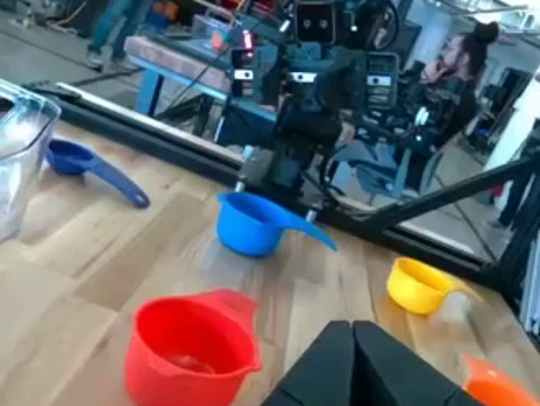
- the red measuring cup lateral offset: 8.9 cm left
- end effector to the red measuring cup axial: 22.0 cm
